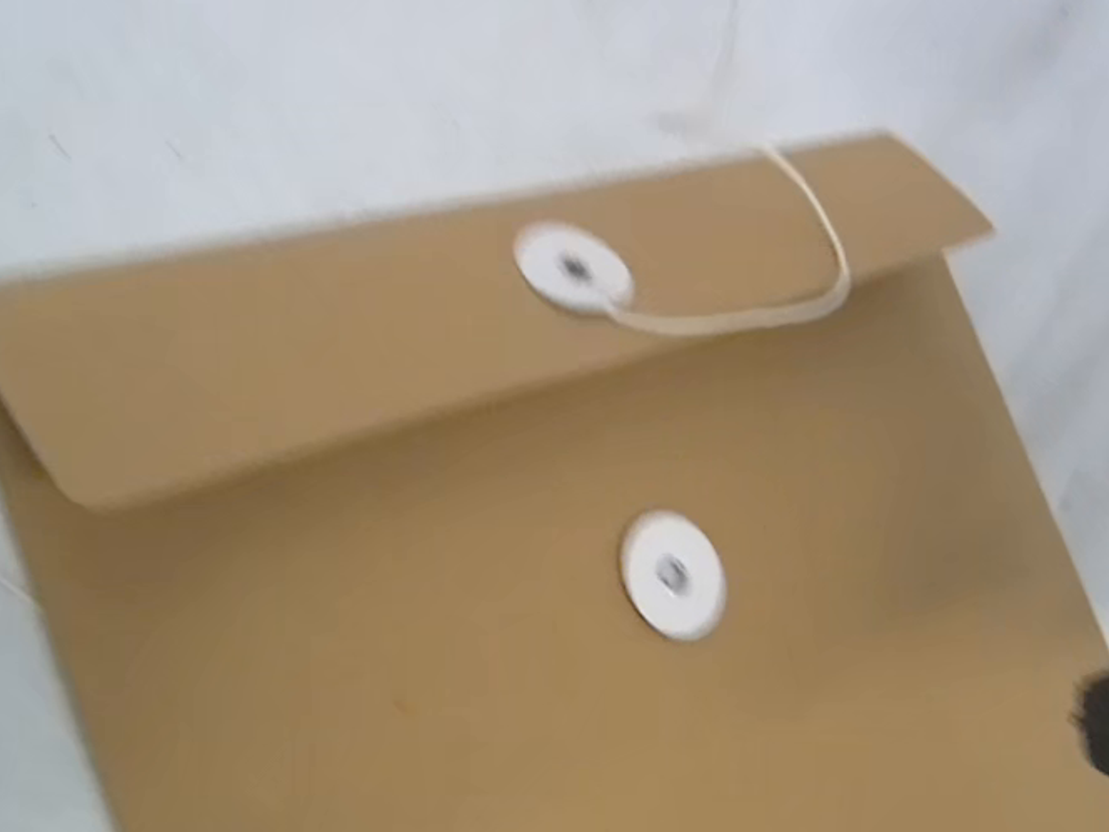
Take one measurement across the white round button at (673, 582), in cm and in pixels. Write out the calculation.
Physical span ≈ 2.6 cm
Opposite edges: (673, 512), (673, 639)
Span in pixels = 639 - 512 = 127 px
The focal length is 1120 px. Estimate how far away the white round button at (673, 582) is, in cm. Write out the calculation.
Distance = focal length * physical span / span in pixels = 1120 * 2.6 / 127 = 22.9 cm
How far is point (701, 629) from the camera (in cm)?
23.8
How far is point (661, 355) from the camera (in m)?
0.249
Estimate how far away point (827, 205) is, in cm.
27.7
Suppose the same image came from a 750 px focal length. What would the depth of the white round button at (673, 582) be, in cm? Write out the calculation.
Distance = focal length * physical span / span in pixels = 750 * 2.6 / 127 = 15.4 cm
